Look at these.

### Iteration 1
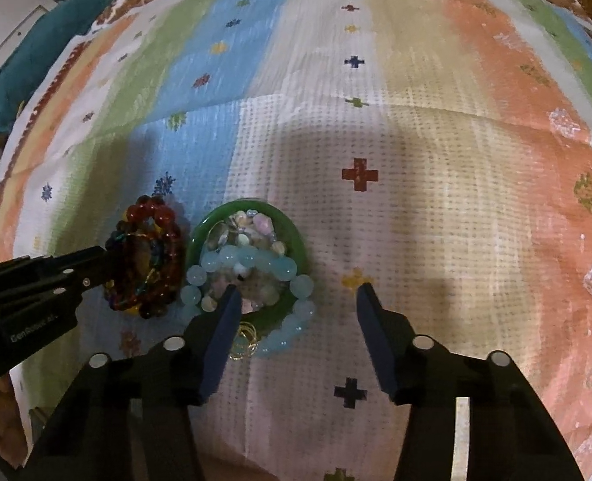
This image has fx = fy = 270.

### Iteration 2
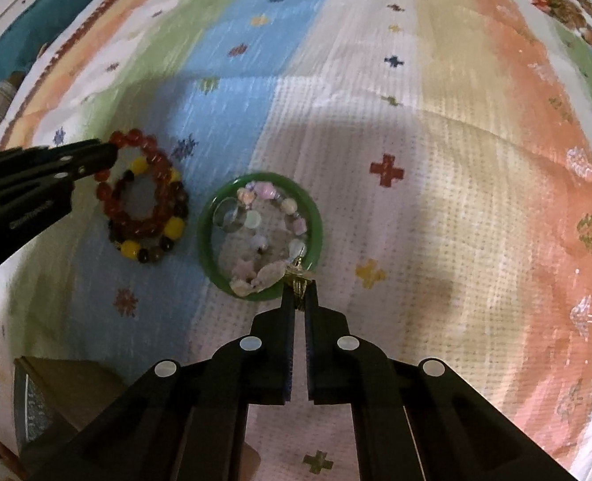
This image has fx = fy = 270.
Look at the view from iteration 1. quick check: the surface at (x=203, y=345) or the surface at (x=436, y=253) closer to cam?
The surface at (x=203, y=345)

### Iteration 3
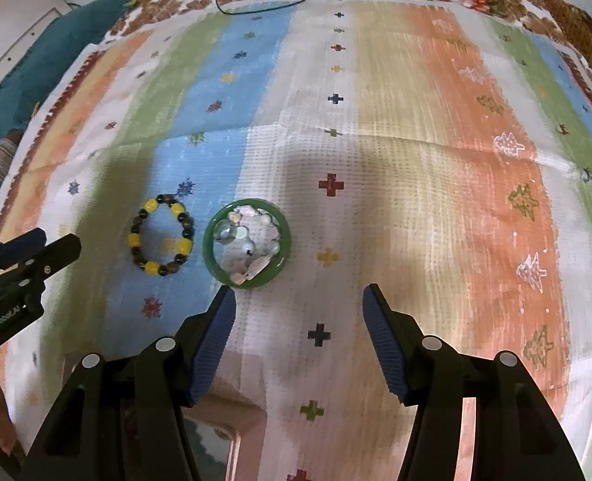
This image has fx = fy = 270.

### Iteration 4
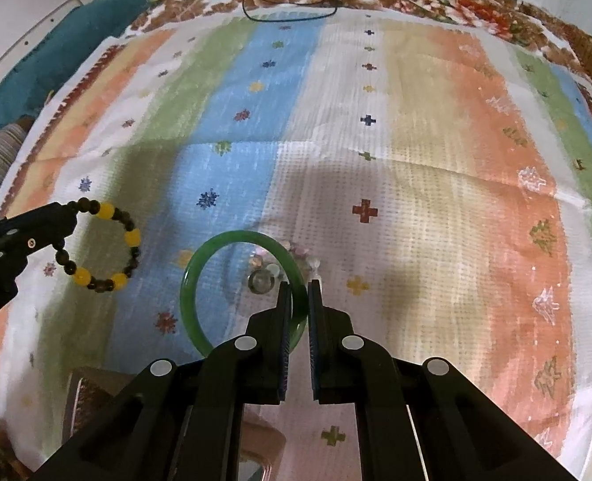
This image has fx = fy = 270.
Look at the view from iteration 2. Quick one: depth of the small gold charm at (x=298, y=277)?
11.7 centimetres
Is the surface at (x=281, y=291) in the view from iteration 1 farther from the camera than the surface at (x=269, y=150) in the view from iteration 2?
No

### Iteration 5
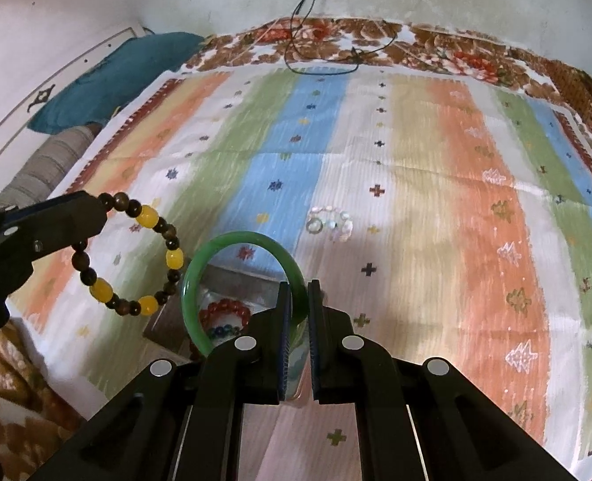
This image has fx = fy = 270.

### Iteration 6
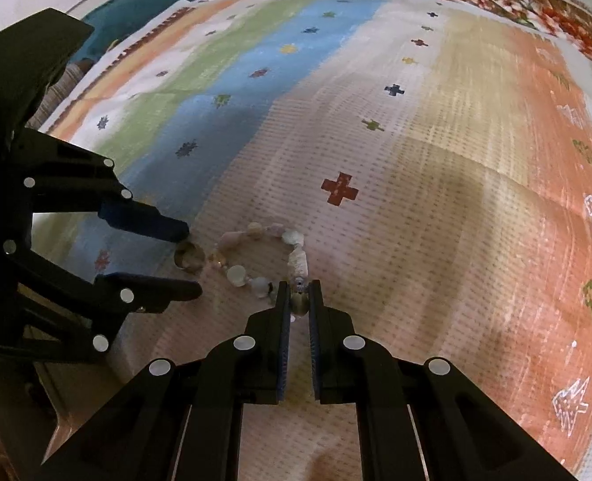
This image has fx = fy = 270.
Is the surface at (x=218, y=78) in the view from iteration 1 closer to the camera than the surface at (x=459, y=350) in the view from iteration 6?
No
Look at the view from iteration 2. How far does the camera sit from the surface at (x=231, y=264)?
15.0 centimetres
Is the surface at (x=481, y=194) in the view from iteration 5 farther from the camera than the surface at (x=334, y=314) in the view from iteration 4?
Yes
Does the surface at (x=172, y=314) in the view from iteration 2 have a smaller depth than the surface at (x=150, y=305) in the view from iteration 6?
No
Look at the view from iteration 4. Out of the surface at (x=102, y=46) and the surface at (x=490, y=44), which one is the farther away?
The surface at (x=102, y=46)
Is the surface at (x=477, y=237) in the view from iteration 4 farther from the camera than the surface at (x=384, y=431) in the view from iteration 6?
Yes
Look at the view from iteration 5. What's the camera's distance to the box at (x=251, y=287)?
25.4 centimetres
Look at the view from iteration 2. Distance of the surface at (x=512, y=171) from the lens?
14.1 centimetres
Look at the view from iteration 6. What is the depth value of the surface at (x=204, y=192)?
17.8 centimetres
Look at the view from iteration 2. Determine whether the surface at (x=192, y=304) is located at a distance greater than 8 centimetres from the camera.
Yes
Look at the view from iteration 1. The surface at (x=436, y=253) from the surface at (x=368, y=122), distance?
9.2 centimetres
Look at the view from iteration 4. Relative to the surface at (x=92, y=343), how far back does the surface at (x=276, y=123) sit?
8.1 centimetres
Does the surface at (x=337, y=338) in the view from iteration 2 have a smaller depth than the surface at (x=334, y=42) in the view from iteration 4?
Yes
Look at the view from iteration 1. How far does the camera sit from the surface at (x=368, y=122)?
15.8 centimetres
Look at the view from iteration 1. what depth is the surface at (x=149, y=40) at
27.9 centimetres
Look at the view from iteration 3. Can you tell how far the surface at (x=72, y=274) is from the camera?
22.5 centimetres
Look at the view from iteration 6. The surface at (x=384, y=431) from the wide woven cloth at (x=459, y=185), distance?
13.9 centimetres
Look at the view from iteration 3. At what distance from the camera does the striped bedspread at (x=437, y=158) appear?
21.5 centimetres
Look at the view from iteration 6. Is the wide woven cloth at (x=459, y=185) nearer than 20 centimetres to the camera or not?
Yes
